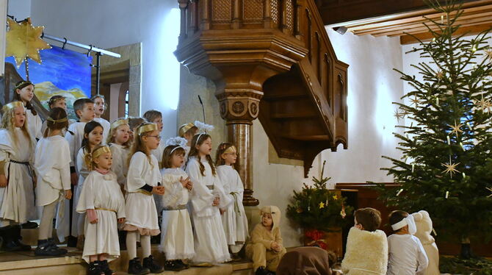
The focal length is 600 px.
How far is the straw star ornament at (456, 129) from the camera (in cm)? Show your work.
Edges: (450, 124), (460, 134)
Actual span ≈ 16.9 cm
Span in the image = sqrt((460 - 450)^2 + (134 - 124)^2) = 14 px
Depth = focal length * actual span / span in the image = 600 * 16.9 / 14 = 724.3 cm
